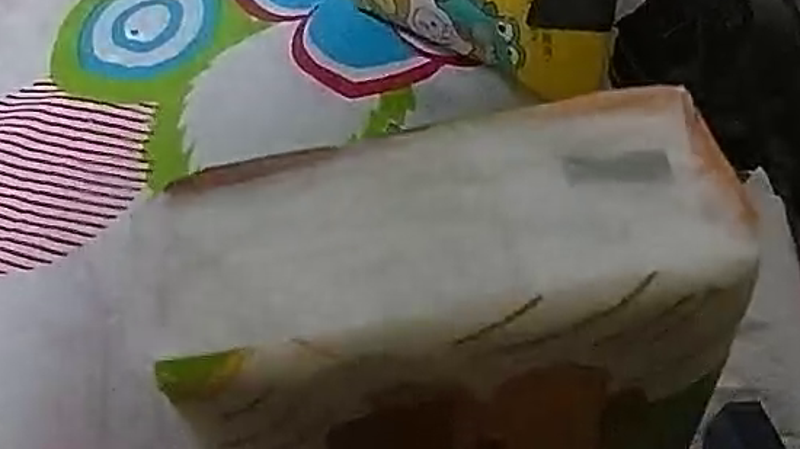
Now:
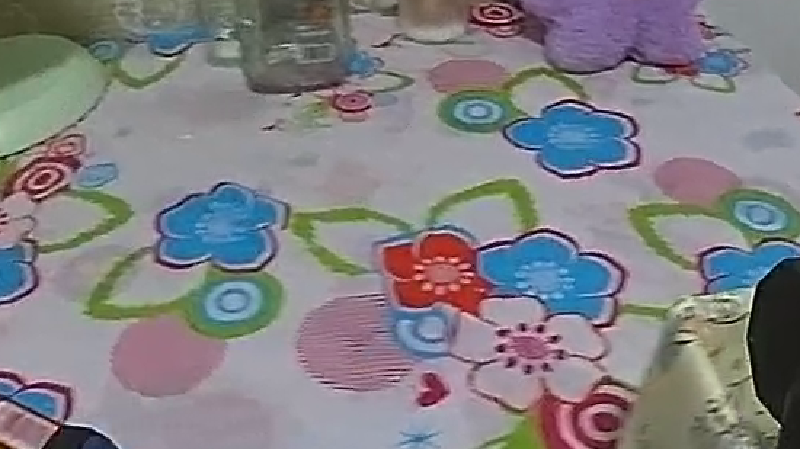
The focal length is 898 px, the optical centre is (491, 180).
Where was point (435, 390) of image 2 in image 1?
out of view
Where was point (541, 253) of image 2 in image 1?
out of view
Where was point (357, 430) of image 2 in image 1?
out of view
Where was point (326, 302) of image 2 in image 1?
out of view
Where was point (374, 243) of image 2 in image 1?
out of view
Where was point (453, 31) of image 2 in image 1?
out of view
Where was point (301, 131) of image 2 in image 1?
out of view
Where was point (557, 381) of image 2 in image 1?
out of view
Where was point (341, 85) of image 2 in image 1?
out of view
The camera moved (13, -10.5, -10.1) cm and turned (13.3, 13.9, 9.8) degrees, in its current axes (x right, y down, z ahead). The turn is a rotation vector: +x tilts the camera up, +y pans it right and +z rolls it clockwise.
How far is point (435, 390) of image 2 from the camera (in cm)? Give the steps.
In image 1: out of view, so can't triangulate
Depth ≈ 36.7 cm
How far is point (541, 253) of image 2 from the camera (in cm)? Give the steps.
In image 1: out of view, so can't triangulate
Depth ≈ 44.8 cm
